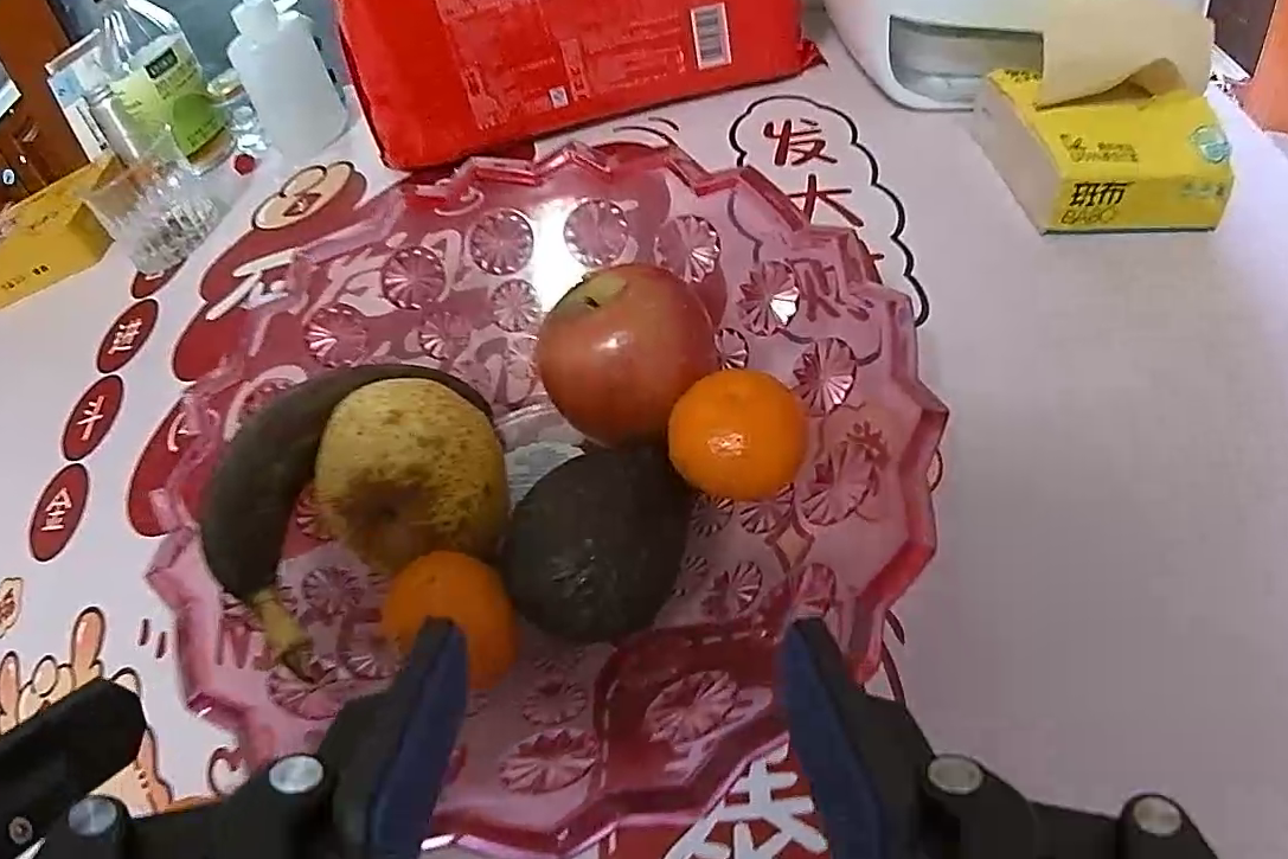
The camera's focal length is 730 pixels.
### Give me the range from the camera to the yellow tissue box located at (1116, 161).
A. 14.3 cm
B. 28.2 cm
B. 28.2 cm

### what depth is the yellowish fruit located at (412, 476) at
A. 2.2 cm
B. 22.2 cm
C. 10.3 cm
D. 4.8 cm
B. 22.2 cm

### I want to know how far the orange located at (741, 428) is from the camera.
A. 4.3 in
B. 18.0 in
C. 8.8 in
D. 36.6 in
C. 8.8 in

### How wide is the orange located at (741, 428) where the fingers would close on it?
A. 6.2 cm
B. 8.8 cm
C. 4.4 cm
C. 4.4 cm

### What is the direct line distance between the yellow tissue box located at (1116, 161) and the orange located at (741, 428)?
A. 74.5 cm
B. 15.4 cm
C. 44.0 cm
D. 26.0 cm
D. 26.0 cm

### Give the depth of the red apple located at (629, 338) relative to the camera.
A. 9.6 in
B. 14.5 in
A. 9.6 in

